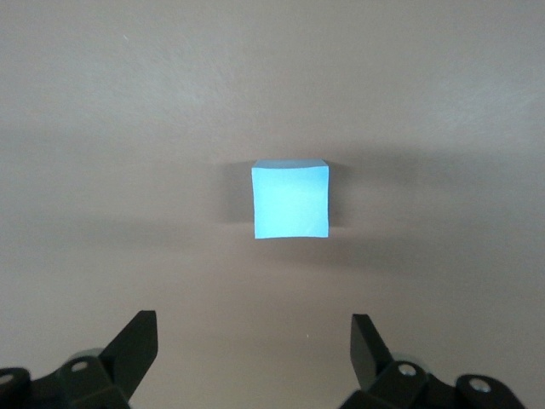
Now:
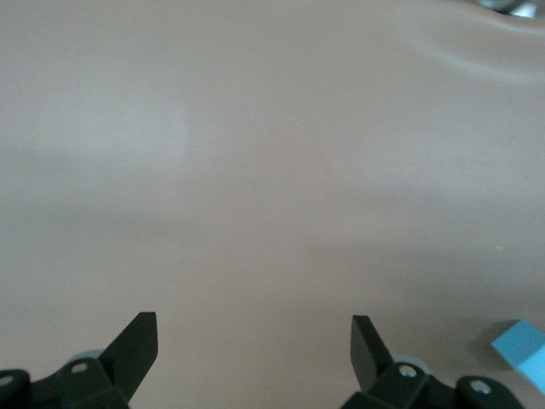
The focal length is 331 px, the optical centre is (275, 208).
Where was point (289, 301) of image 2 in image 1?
[527, 266]
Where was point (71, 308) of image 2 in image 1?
[190, 292]
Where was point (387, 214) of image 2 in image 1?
out of view
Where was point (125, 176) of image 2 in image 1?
[275, 80]
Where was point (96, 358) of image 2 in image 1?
on the gripper
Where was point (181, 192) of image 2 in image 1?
[369, 101]
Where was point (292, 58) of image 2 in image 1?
out of view
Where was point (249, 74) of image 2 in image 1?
out of view
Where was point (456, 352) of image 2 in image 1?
out of view
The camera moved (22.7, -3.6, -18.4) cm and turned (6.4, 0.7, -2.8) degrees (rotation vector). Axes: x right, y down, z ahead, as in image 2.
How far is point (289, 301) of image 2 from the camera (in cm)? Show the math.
Same point in image 1: (527, 266)
Lens distortion: small
Without the rotation = (527, 266) rotated by (-6.4, -0.7, 2.8) degrees = (524, 317)
Shift in x = 524 - 289 = 235 px
Pixels from centre = 524 - 275 = 249 px
Depth = (focal length * move right - pixels from centre * move ahead) / shift = (331 * 22.7 - 249 * (-18.4)) / 235 = (7513.7 - (-4581.6)) / 235 = 12095.3 / 235 = 51.5 cm
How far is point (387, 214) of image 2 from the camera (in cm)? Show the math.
Same point in image 1: out of view, so can't triangulate
Estimated depth ≈ 49.0 cm
